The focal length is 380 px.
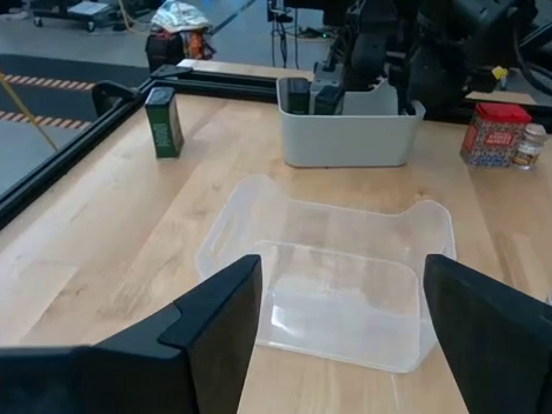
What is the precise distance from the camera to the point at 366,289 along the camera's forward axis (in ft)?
1.197

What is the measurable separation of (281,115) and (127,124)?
0.921 ft

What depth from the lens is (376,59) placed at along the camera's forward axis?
0.459 meters

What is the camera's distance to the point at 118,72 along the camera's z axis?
306.9 cm

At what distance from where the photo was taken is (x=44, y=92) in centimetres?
277.4

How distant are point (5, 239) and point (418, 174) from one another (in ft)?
1.636

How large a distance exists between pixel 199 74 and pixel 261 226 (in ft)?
1.442

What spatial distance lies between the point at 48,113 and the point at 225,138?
240.2 cm

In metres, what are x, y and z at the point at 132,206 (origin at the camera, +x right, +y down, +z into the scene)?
(-0.169, -0.001, 0.465)

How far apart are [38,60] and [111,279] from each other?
11.802 ft

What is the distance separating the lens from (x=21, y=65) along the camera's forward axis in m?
3.169

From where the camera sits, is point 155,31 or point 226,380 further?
point 155,31

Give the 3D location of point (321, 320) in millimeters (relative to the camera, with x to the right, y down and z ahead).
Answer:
(41, 102, 338)

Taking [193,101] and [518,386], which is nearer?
[518,386]

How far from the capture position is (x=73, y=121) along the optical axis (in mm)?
2433

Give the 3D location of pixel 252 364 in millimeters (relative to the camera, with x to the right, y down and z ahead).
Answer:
(-18, 127, 307)

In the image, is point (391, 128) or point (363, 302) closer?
point (363, 302)

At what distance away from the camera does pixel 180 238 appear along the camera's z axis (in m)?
0.422

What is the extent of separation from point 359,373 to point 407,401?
41mm

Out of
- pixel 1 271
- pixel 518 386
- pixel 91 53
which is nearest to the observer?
pixel 518 386

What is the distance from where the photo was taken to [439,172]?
524 mm

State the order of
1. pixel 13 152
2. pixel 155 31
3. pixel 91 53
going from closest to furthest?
pixel 13 152
pixel 155 31
pixel 91 53

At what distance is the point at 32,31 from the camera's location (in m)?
3.839
